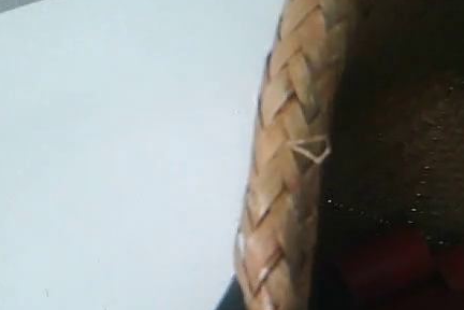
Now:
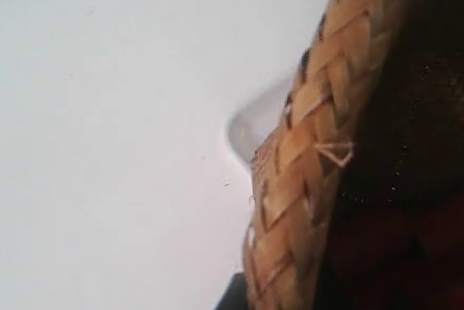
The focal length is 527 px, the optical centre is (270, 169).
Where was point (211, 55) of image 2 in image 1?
[251, 50]
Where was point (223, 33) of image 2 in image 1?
[262, 37]
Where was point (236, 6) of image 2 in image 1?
[273, 21]
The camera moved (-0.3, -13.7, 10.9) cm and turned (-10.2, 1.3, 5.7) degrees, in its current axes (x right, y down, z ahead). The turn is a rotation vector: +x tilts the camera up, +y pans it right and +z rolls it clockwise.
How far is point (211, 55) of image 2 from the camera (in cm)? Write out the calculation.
In image 1: (251, 50)
Lens distortion: small
Corrected for the turn = (251, 50) rotated by (10.2, -1.3, -5.7) degrees = (220, -51)
Shift in y = -51 - 55 = -106 px
Pixels from centre = -51 - 169 = -220 px
Depth = (focal length * move down - pixels from centre * move ahead) / shift = (527 * (-13.7) - (-220) * 10.9) / (-106) = (-7219.9 - (-2398)) / (-106) = -4821.9 / (-106) = 45.5 cm
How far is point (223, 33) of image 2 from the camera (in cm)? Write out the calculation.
In image 1: (262, 37)
Lens distortion: small
Corrected for the turn = (262, 37) rotated by (10.2, -1.3, -5.7) degrees = (230, -66)
Shift in y = -66 - 33 = -99 px
Pixels from centre = -66 - 169 = -235 px
Depth = (focal length * move down - pixels from centre * move ahead) / shift = (527 * (-13.7) - (-235) * 10.9) / (-99) = (-7219.9 - (-2561.5)) / (-99) = -4658.4 / (-99) = 47.1 cm
